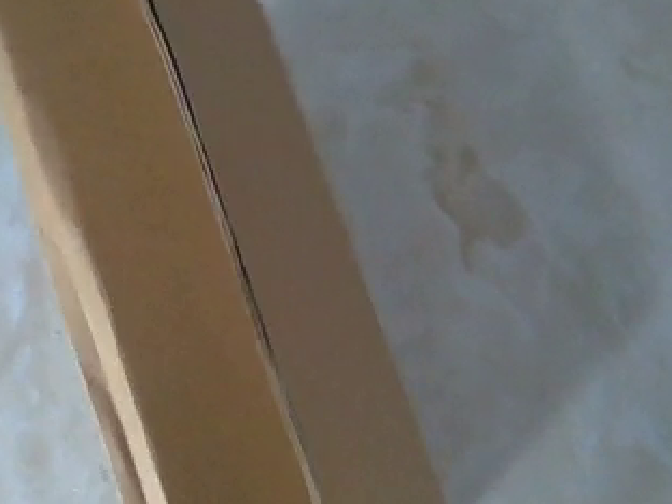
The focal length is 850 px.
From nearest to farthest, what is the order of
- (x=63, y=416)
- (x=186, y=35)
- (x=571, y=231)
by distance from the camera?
(x=186, y=35) → (x=63, y=416) → (x=571, y=231)

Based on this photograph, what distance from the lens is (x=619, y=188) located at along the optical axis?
0.31m

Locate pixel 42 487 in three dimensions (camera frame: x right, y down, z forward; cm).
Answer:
(-9.9, 8.0, 27.5)

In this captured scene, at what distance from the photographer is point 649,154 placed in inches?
12.36

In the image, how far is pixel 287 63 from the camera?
0.32 meters

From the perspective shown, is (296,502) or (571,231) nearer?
(296,502)

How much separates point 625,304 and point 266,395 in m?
0.20

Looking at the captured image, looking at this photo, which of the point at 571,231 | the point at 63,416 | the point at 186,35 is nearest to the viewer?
the point at 186,35

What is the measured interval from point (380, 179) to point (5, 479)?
0.545 ft

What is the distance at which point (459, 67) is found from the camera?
319 millimetres

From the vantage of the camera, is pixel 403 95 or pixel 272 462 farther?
pixel 403 95

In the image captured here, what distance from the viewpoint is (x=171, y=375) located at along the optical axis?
13.3 centimetres

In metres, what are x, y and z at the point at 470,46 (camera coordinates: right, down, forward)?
(0.049, -0.075, 0.321)

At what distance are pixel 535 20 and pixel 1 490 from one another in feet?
0.83

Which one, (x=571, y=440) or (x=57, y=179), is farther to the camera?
(x=571, y=440)

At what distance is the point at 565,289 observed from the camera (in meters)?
0.30

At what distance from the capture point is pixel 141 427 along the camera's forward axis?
0.431 feet

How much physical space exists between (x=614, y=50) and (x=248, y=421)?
0.800 feet

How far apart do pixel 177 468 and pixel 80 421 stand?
164 millimetres

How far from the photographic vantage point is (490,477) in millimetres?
284

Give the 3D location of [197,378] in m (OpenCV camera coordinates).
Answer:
(-0.022, 0.020, 0.133)

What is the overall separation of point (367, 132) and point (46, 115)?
7.06 inches

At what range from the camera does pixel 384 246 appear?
301 millimetres
